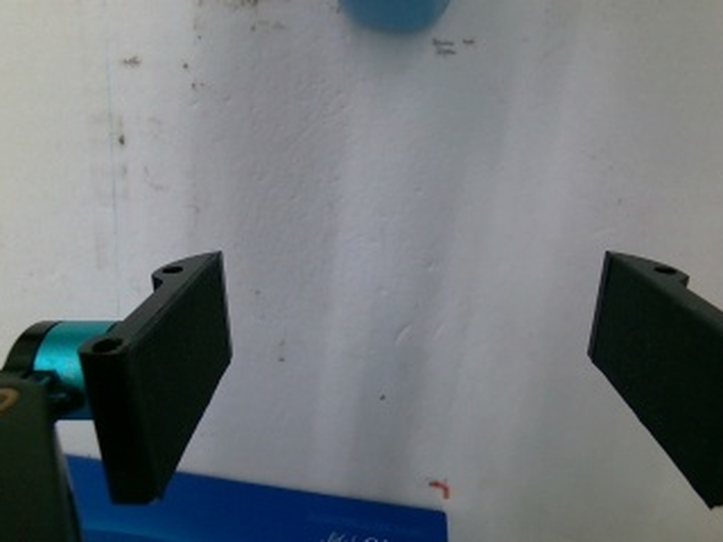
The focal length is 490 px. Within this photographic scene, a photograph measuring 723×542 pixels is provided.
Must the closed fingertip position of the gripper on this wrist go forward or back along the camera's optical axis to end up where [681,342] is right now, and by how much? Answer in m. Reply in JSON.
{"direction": "back", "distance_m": 0.034}

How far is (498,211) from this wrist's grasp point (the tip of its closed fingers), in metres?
0.099

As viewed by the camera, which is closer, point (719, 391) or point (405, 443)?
point (719, 391)

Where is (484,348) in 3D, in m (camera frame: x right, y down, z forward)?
(0.052, 0.033, 0.208)

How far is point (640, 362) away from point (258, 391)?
6.68 inches

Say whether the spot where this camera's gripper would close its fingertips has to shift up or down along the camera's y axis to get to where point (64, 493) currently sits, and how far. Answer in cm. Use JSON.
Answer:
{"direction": "down", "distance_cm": 1.6}

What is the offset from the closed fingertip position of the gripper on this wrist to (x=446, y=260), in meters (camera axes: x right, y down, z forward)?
(0.024, -0.012, 0.089)

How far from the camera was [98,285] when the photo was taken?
22.2 centimetres

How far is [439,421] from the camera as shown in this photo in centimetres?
21.6

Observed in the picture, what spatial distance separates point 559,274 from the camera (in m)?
0.199

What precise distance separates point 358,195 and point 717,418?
0.493 feet

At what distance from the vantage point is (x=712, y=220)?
7.41 inches

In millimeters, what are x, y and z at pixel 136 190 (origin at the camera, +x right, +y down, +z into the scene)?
(-96, -34, 211)

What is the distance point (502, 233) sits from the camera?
19.8cm

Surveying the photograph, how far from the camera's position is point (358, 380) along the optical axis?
0.217 metres

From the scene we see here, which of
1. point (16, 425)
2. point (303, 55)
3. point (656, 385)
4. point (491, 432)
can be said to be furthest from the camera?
point (491, 432)

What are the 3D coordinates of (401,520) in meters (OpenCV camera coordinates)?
(0.017, 0.109, 0.214)

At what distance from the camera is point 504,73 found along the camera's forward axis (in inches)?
7.33

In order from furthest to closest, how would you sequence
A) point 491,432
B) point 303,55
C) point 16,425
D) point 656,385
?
point 491,432
point 303,55
point 656,385
point 16,425

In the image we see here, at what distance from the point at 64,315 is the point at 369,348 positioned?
0.141 metres

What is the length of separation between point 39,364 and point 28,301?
0.182 m

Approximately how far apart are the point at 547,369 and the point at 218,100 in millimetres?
177

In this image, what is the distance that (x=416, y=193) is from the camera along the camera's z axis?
19.9cm

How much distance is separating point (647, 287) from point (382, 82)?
136 millimetres

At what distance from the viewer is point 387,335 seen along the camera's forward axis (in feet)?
0.693

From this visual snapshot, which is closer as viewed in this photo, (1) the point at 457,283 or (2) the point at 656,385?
(2) the point at 656,385

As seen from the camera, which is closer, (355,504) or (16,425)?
(16,425)
